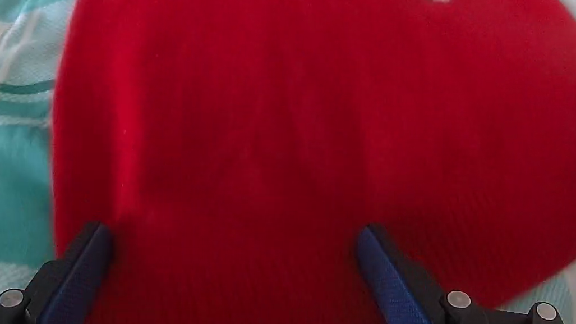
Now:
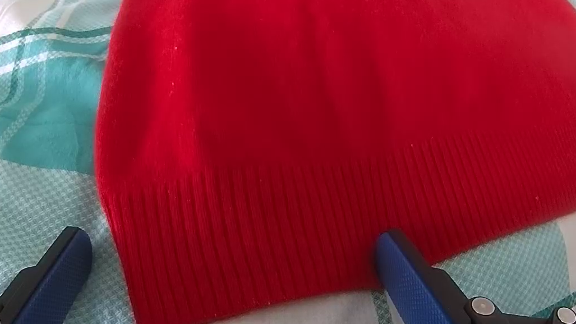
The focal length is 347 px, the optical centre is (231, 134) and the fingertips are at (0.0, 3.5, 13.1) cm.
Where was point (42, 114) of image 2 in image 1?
out of view
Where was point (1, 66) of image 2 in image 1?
out of view
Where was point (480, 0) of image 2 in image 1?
[473, 13]
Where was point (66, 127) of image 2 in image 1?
[14, 210]
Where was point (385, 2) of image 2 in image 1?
[368, 25]
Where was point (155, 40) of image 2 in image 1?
[105, 87]
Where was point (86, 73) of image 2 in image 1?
[30, 144]
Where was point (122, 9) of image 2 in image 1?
[67, 50]
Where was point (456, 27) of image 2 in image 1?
[448, 48]
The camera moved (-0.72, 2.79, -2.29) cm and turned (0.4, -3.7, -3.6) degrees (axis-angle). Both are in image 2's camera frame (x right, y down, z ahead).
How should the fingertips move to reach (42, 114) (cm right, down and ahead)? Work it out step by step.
Same point in image 1: out of view, so can't triangulate
Estimated depth ~ 14.4 cm
Right of the camera ~ -8.8 cm
Down from the camera ~ -0.9 cm
Offset = (right, down, depth) - fingertips = (-8.8, -0.9, 14.4) - (0.0, 3.5, 13.1) = (-8.8, -4.4, 1.3) cm
Between the fingers? no
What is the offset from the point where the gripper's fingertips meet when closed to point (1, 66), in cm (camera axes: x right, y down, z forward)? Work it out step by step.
Same point in image 1: out of view, so can't triangulate
Estimated depth ~ 17.0 cm
Right of the camera ~ -13.7 cm
Down from the camera ~ -4.1 cm
Offset = (right, down, depth) - fingertips = (-13.7, -4.1, 17.0) - (0.0, 3.5, 13.1) = (-13.7, -7.6, 3.9) cm
Between the fingers? no
